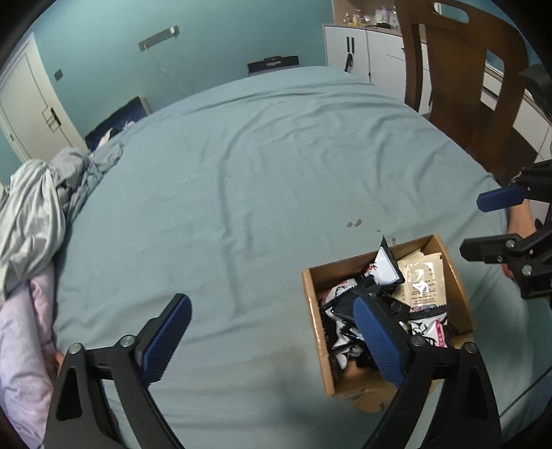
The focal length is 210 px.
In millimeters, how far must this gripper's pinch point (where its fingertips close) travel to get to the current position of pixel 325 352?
80

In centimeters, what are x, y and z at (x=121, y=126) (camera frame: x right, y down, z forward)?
(-117.3, -84.3, 117.2)

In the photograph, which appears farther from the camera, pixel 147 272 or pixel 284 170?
pixel 284 170

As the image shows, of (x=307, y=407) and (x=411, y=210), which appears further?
(x=411, y=210)

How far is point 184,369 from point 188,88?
194.2cm

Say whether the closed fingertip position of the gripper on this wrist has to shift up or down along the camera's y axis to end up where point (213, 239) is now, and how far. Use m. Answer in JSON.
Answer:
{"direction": "up", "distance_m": 0.028}

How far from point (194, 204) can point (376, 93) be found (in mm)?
664

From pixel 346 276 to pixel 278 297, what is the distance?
0.290 feet

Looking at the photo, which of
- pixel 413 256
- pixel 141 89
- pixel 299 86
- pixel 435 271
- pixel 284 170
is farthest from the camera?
pixel 141 89

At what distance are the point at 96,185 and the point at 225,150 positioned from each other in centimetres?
46.3

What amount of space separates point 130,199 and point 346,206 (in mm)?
461

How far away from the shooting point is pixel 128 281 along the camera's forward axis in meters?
0.299

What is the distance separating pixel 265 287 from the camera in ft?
0.886

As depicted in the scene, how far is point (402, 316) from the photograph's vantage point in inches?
6.06

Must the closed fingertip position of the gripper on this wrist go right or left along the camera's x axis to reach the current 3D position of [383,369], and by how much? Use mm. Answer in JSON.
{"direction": "right", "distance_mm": 46}

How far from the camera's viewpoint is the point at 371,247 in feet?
0.909

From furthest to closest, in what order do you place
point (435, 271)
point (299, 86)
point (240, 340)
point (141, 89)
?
point (141, 89)
point (299, 86)
point (240, 340)
point (435, 271)

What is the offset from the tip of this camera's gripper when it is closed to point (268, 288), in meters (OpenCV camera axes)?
(-0.006, 0.033, 0.138)

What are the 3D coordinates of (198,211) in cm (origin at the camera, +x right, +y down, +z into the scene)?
(-13.1, -4.2, 35.6)

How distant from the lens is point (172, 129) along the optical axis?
576mm

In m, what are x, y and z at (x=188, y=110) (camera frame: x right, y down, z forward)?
(-0.311, -0.458, 0.639)

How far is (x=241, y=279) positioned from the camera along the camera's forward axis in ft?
0.917

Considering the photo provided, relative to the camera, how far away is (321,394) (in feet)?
0.619

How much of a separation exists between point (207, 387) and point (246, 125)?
0.550 meters

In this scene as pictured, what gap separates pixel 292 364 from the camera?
0.213m

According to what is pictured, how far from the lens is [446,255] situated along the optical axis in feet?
0.595

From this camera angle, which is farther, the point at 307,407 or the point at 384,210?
the point at 384,210
